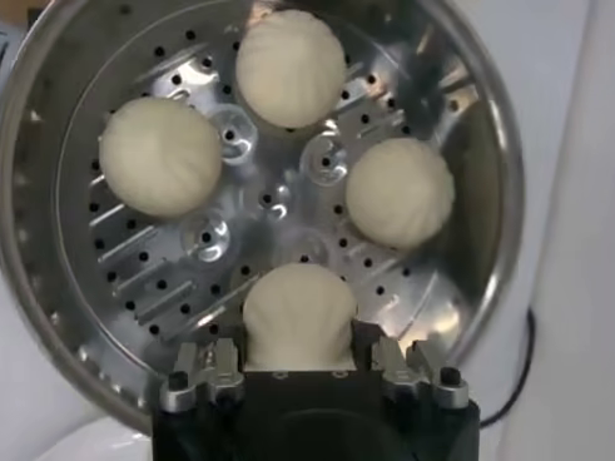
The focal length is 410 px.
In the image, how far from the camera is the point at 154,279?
0.275 metres

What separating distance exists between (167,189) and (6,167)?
82 mm

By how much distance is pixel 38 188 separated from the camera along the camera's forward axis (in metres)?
0.234

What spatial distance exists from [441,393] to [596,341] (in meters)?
0.373

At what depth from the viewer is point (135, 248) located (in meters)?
0.273

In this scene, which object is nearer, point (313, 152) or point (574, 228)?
point (313, 152)

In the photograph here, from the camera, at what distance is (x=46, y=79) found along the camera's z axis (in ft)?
0.714

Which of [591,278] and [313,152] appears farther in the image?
[591,278]

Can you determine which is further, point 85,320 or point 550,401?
point 550,401

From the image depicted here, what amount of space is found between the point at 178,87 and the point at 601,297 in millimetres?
452

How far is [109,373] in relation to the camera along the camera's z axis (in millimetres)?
226

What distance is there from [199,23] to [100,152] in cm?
11.5

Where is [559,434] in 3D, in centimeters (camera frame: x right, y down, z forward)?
(26.0, 21.1, 43.6)

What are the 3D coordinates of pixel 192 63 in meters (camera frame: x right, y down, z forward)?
(-0.081, -0.116, 0.284)

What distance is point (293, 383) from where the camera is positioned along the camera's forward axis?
0.157 meters

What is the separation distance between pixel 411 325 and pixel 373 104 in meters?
0.165

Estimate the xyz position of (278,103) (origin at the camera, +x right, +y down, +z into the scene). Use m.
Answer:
(-0.019, -0.083, 0.269)

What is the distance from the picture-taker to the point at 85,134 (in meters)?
0.266

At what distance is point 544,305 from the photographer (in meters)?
0.499

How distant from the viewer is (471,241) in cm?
28.7

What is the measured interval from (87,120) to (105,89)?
0.081 feet

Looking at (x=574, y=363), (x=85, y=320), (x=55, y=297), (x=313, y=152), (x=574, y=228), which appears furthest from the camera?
(x=574, y=228)

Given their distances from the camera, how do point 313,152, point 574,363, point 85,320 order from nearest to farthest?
point 85,320 → point 313,152 → point 574,363
